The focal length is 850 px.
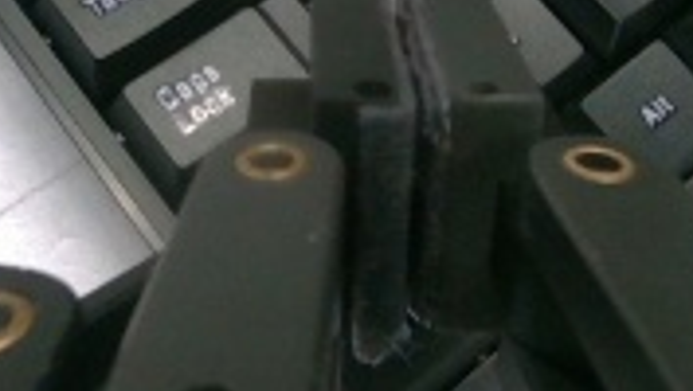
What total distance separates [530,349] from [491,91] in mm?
25

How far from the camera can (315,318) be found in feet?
0.200

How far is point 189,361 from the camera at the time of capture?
5.7cm

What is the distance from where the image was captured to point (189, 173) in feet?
0.356

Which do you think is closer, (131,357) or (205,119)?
(131,357)

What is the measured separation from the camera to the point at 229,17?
119 mm

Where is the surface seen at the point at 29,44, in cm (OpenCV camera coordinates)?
(-4.3, -2.0, 11.3)

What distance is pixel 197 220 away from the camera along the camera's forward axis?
70 mm

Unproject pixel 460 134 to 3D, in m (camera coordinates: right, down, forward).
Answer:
(0.011, -0.006, 0.080)

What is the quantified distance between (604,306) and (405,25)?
4.3 centimetres

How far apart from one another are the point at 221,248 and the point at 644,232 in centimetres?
3.4

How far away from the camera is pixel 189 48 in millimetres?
113

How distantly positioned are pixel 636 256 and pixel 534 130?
0.71 inches

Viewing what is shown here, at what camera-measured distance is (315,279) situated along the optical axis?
0.064 m

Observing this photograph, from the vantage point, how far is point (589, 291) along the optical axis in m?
0.066

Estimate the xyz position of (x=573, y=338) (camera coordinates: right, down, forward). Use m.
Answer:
(0.019, 0.012, 0.073)

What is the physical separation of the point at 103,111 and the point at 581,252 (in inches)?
2.82

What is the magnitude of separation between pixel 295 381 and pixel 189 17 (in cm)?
7.2

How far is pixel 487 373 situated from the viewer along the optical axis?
0.107 metres

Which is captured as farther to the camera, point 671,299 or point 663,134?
point 663,134

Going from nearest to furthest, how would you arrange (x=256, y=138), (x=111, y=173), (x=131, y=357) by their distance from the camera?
(x=131, y=357)
(x=256, y=138)
(x=111, y=173)

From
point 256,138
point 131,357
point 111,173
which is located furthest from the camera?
point 111,173

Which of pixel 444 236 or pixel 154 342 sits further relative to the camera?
pixel 444 236
